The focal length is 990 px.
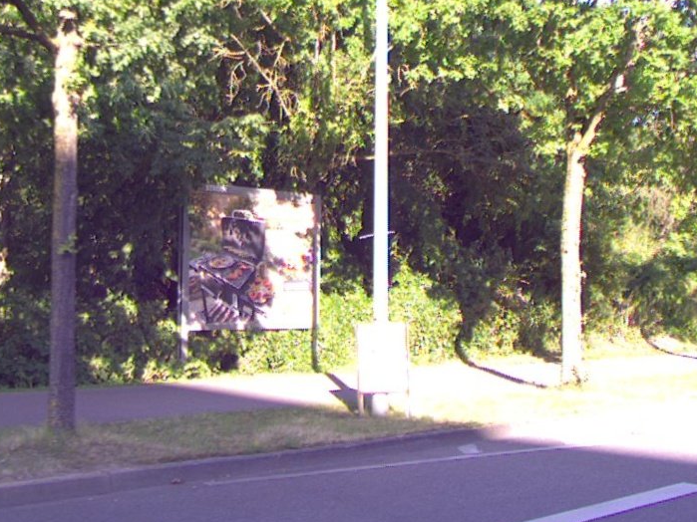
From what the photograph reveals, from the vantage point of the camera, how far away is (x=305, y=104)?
65.6 feet

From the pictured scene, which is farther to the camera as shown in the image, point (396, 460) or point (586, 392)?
point (586, 392)

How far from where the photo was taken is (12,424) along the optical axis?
10063 mm

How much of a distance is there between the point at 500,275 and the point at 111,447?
17.1 meters

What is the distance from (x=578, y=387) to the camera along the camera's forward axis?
53.8 feet

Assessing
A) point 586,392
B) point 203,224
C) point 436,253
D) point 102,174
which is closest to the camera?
point 586,392

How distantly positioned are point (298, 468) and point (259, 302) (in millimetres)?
11698

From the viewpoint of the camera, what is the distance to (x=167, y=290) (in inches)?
895

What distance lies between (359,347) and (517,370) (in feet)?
27.5

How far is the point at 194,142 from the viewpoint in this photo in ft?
55.1

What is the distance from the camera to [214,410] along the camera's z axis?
12399mm

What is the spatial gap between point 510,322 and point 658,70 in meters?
11.7

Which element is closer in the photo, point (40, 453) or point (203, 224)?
point (40, 453)

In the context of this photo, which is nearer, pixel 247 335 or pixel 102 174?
pixel 102 174

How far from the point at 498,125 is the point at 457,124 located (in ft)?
10.2

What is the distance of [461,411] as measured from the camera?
1317cm

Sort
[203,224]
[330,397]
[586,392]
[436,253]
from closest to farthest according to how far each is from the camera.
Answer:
[330,397] → [586,392] → [203,224] → [436,253]

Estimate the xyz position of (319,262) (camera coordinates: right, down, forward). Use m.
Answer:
(-0.78, 0.04, 25.12)

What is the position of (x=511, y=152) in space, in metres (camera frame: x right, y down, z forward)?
(3.33, -2.17, 21.87)

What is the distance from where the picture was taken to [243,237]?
20348mm

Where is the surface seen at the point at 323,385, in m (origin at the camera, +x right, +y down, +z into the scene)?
(-0.43, 1.95, 16.16)

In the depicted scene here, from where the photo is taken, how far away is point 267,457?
30.6 feet

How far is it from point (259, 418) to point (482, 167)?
13.5 m
